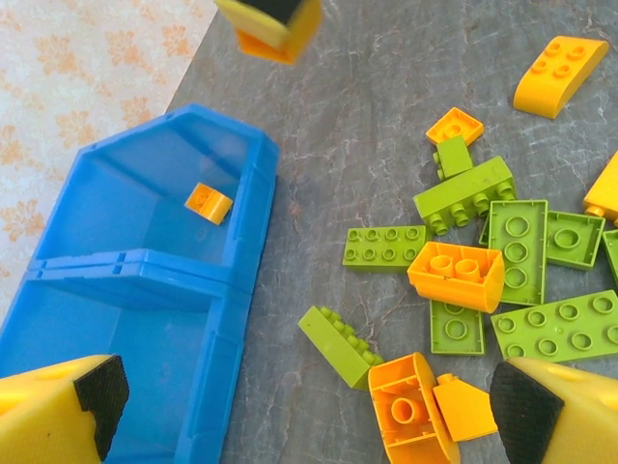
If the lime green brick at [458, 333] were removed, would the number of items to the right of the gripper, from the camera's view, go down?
Yes.

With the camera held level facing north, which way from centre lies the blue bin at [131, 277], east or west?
West.

